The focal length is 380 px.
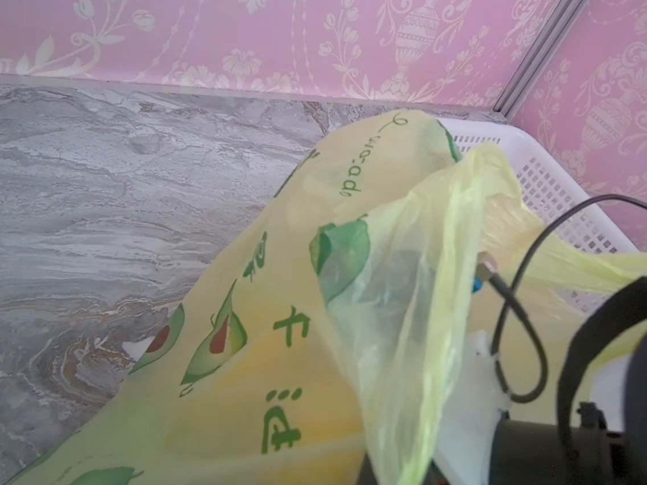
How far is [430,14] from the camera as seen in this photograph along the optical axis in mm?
594

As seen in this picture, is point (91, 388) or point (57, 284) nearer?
point (91, 388)

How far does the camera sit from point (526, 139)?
502mm

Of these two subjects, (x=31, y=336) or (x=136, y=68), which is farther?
(x=136, y=68)

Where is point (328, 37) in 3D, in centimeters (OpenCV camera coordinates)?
(1.1, -28.7, 56.8)

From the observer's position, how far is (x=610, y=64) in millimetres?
625

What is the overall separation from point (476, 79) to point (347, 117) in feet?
1.132

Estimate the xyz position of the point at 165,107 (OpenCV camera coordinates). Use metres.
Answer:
(-0.180, -0.152, 0.495)

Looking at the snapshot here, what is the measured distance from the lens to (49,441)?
0.278 m

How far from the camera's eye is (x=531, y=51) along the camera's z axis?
732 mm

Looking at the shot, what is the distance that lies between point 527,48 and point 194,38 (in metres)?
0.644

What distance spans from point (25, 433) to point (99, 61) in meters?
0.391

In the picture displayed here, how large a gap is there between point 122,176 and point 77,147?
0.170ft

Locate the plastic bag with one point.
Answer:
(262, 355)

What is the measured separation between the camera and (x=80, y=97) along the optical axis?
0.469m

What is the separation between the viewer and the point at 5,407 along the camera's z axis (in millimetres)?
284

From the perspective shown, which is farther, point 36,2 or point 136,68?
point 136,68

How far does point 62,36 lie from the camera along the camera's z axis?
47.4cm
